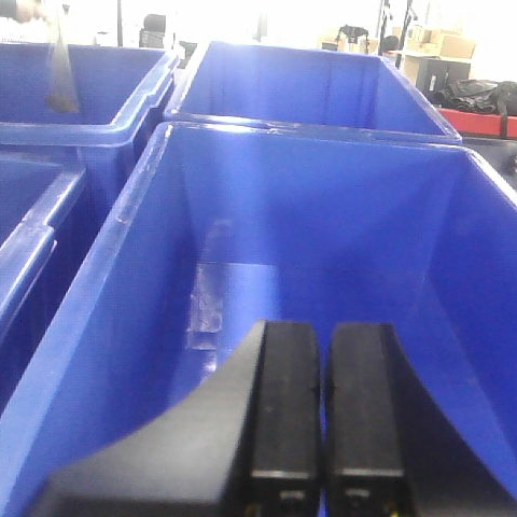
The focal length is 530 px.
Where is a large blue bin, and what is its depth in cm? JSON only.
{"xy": [354, 96], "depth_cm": 102.6}
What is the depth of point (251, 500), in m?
0.076
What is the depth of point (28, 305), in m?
0.344
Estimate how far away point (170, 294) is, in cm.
54.0
